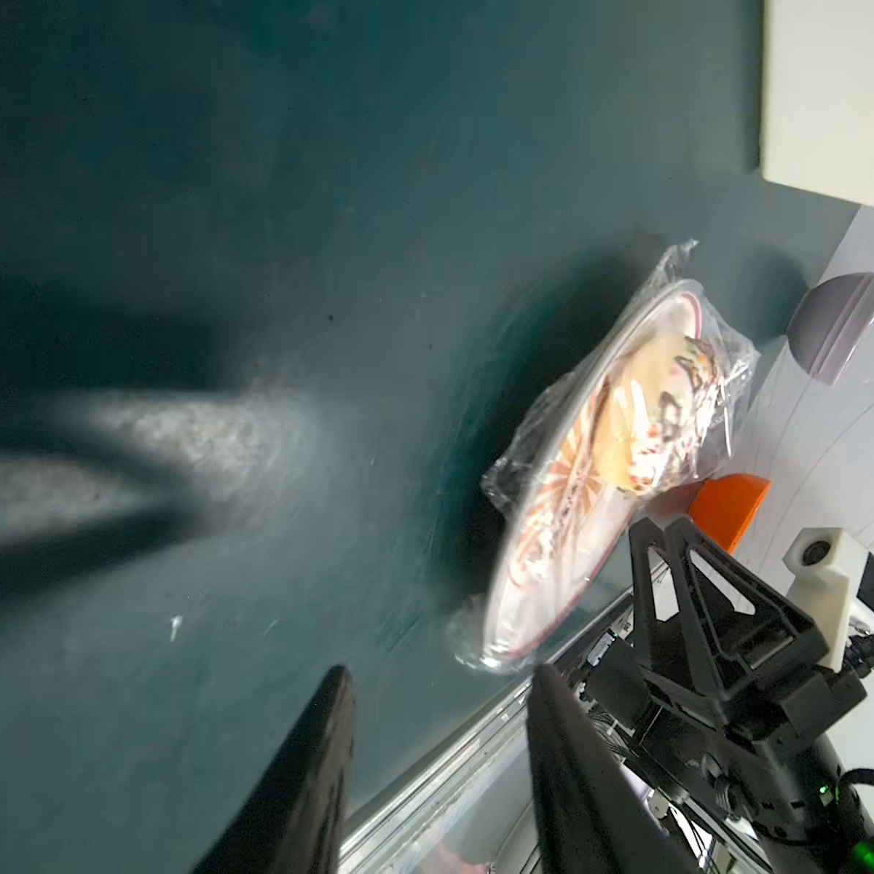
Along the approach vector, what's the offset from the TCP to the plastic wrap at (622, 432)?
Still 3.7 in.

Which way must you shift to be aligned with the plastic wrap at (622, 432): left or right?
The plastic wrap at (622, 432)? right.

